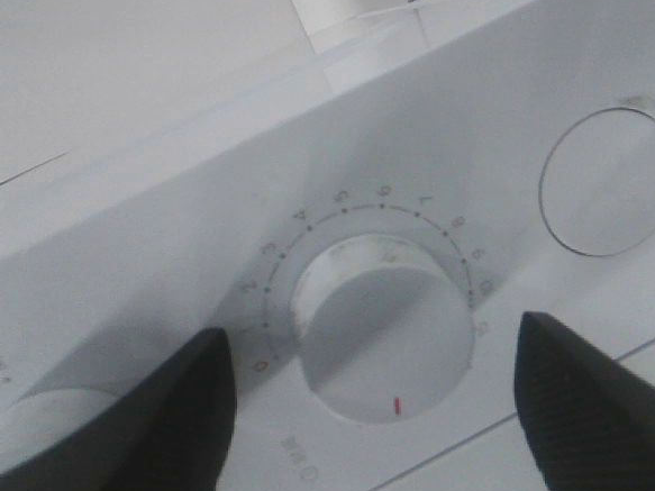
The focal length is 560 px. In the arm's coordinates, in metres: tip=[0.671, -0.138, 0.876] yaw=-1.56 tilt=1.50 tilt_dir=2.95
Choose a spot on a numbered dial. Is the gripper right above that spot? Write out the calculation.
Numbered dial: at (382, 326)
Spot straight below the gripper: (422, 341)
Error right in the image ≈ -0.009 m
Error up in the image ≈ 0.006 m
Image right, in the arm's axes = (cos(yaw), sin(yaw)) = (cos(-1.56), sin(-1.56)) = (0.011, -1.000)
Image up, in the arm's axes = (-sin(yaw), cos(yaw)) = (1.000, 0.011)
Move = error right × image right + error up × image up = -0.009 × (0.011, -1.000) + 0.006 × (1.000, 0.011) = (0.006, 0.009) m
Goal = tip + move = (0.671, -0.138) + (0.006, 0.009) = (0.677, -0.129) m
Distance to move = √(0.006² + 0.009²) = 0.011 m
Lined up (within 0.02 m)? 0.011 < 0.02, so yes
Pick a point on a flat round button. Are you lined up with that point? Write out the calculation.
Flat round button: at (609, 181)
Spot straight below the gripper: (422, 341)
Error right in the image ≈ -0.017 m (measured parallel to the ground, though from here the point appears right of the landing spot)
Error up in the image ≈ -0.015 m (measured parallel to the ground, though from here the point appears above the landing spot)
Image right, in the arm's axes = (cos(yaw), sin(yaw)) = (cos(-1.56), sin(-1.56)) = (0.011, -1.000)
Image up, in the arm's axes = (-sin(yaw), cos(yaw)) = (1.000, 0.011)
Move = error right × image right + error up × image up = -0.017 × (0.011, -1.000) + (-0.015) × (1.000, 0.011) = (-0.015, 0.017) m
Goal = tip + move = (0.671, -0.138) + (-0.015, 0.017) = (0.656, -0.121) m
Distance to move = √((-0.015)² + 0.017²) = 0.023 m
Lined up (within 0.02 m)? 0.023 ≥ 0.02, so no
